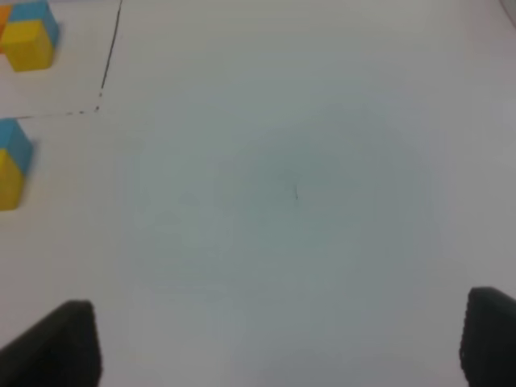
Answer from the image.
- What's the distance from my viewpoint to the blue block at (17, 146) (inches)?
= 17.9
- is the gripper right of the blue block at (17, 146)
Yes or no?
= Yes
